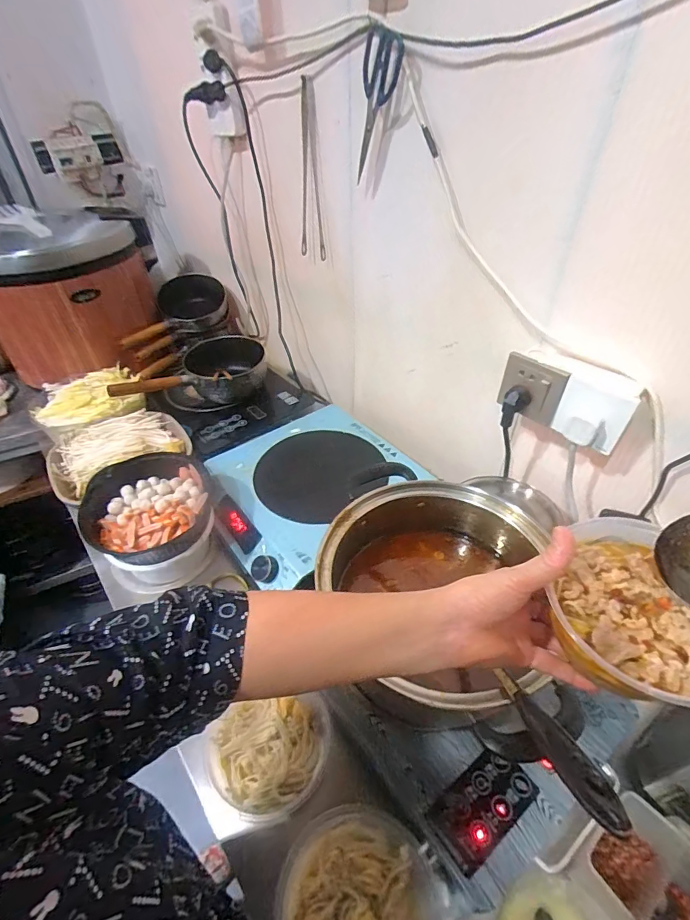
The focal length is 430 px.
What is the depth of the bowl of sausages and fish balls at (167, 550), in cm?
68.7
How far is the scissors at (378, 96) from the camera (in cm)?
60.5
